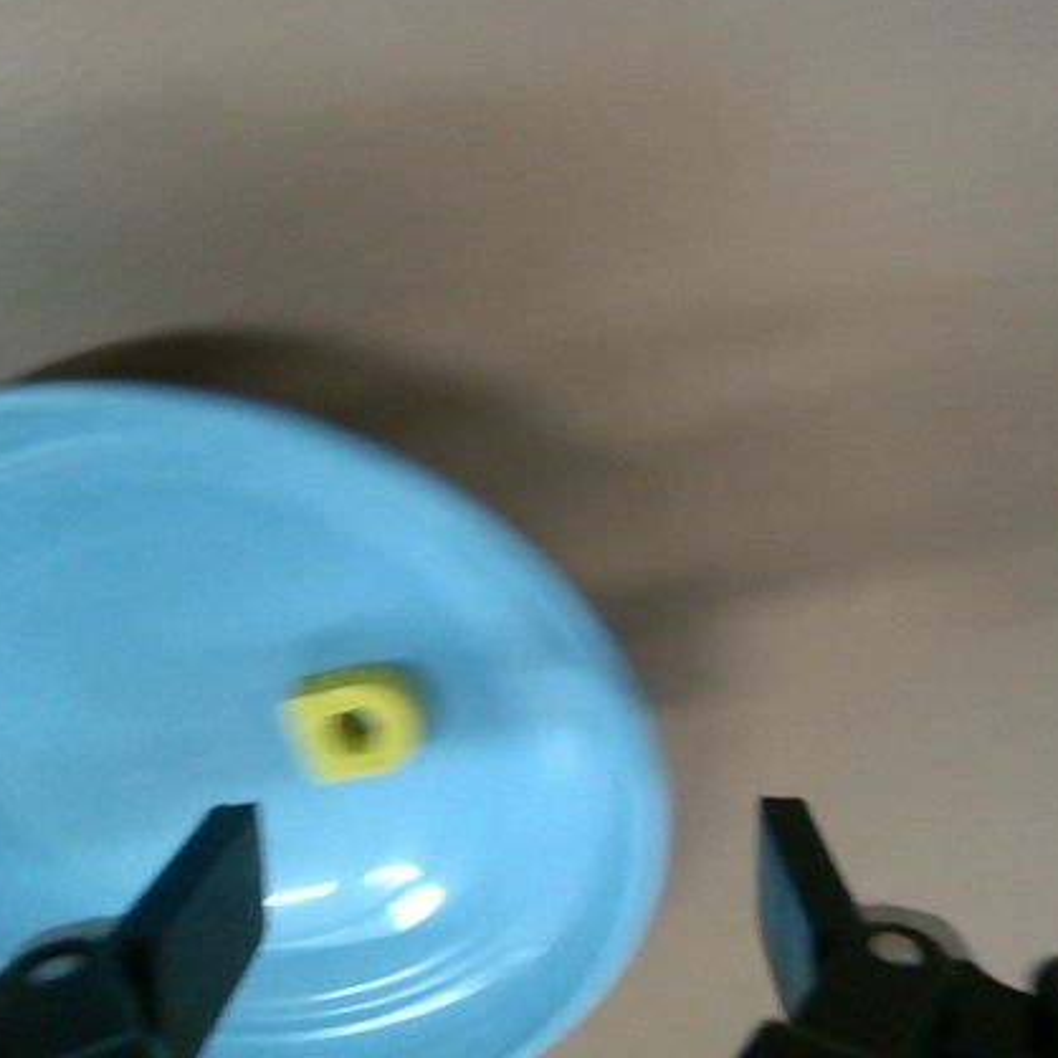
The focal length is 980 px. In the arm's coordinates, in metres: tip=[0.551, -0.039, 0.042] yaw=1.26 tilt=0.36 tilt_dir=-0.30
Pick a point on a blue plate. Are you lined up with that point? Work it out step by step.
Blue plate: pixel (545, 679)
Going straight down, the gripper lands at: (522, 676)
Offset right in the picture ≈ 0.005 m
Offset up in the picture ≈ -0.002 m
Picture right, in the arm's axes = (cos(yaw), sin(yaw)) = (cos(1.26), sin(1.26)) = (0.306, 0.952)
Picture up, in the arm's axes = (-sin(yaw), cos(yaw)) = (-0.952, 0.306)
Move = offset right · picture right + offset up · picture up = 0.005 · (0.306, 0.952) + (-0.002) · (-0.952, 0.306) = (0.003, 0.004) m
Target = tip + move = (0.551, -0.039) + (0.003, 0.004) = (0.554, -0.035) m
Length of the move = √(0.003² + 0.004²) = 0.005 m
Lined up (within 0.02 m)? 0.005 < 0.02, so yes
